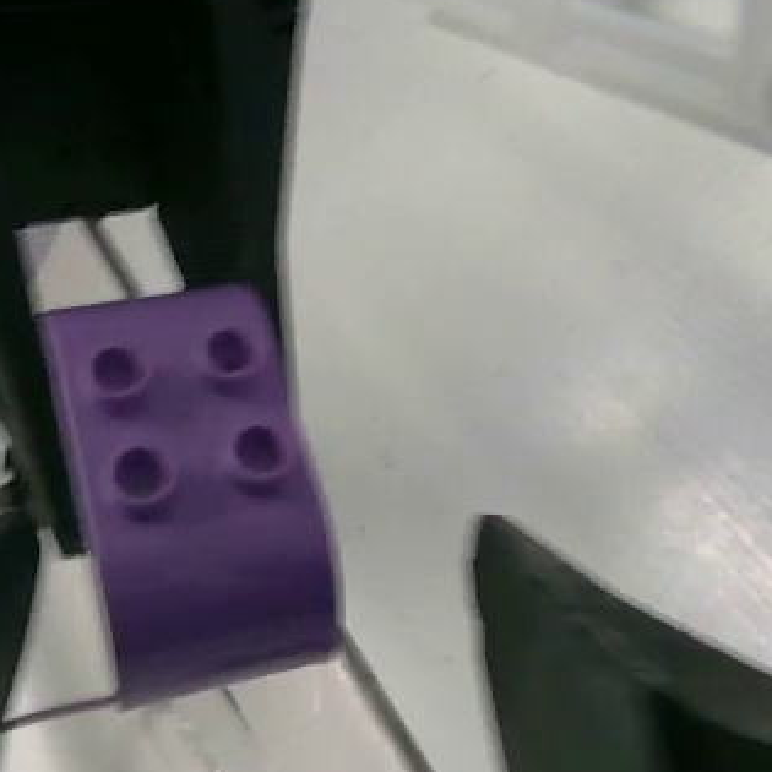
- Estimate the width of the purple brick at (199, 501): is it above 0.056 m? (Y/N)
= N.
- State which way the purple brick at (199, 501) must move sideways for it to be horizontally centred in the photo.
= right
